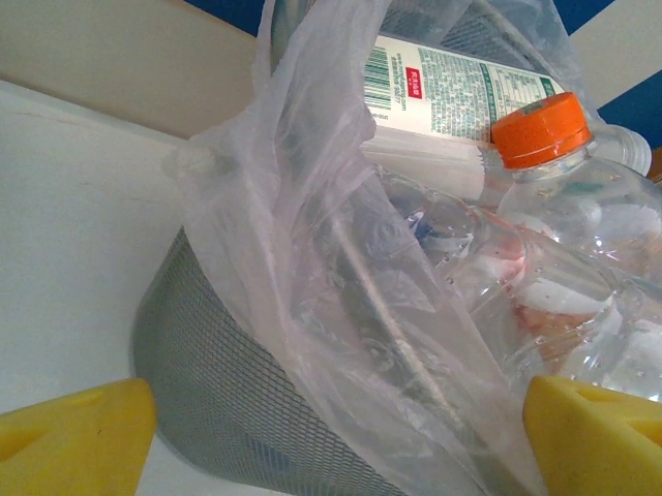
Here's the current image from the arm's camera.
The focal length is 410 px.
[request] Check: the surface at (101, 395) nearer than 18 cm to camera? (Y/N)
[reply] Y.
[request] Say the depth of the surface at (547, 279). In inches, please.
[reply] About 5.8 in.
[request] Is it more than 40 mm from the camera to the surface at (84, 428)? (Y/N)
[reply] Y.
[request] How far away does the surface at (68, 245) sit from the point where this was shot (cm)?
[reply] About 30.9 cm.
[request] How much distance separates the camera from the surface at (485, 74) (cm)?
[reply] About 16.2 cm.
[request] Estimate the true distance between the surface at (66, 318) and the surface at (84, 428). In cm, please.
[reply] About 26.4 cm.
